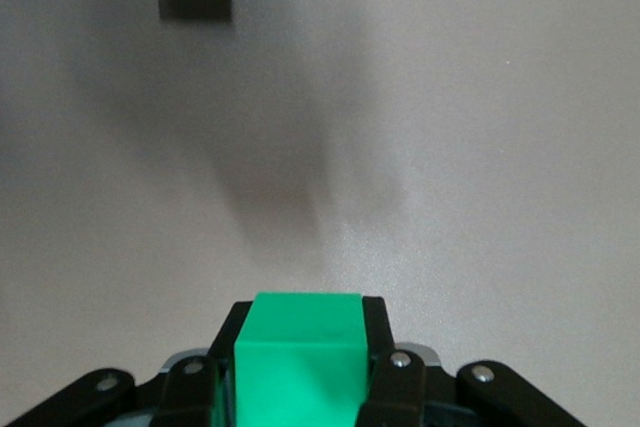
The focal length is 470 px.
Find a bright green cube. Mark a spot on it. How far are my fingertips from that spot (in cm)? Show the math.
Where the fingertips would meet: pixel (308, 323), depth ≈ 16.4 cm
Bright green cube: pixel (302, 343), depth ≈ 11.7 cm
Forward = object depth − fingertip depth = 11.7 − 16.4 = -4.7 cm
Right of the fingertips ≈ 0.2 cm
Down from the fingertips ≈ -1.2 cm
Distance = √(forward² + right² + down²) = √((-4.7)² + 0.2² + (-1.2)²) = 4.9 cm
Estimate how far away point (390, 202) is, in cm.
23.4
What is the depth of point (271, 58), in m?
0.23
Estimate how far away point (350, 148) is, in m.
0.23
